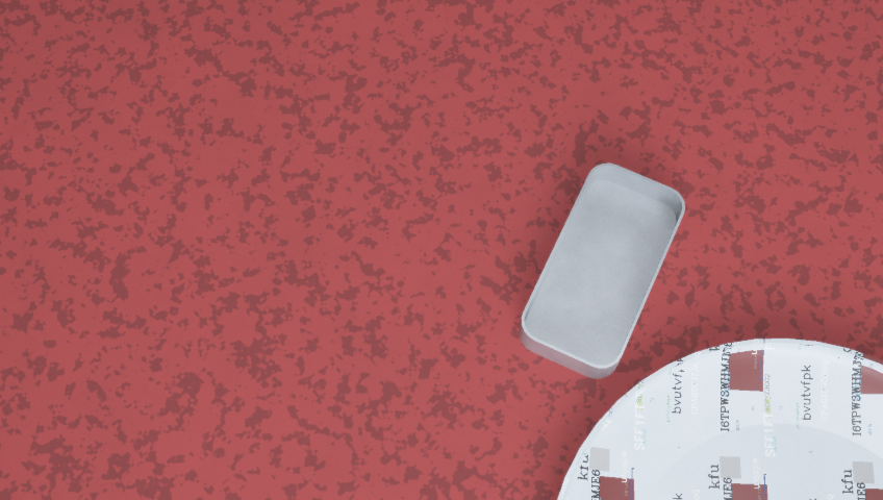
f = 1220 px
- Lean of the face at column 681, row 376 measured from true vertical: 59°
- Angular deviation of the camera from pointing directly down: 22°
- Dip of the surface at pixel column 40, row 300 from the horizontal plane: 0°
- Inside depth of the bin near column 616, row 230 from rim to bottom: 18 millimetres
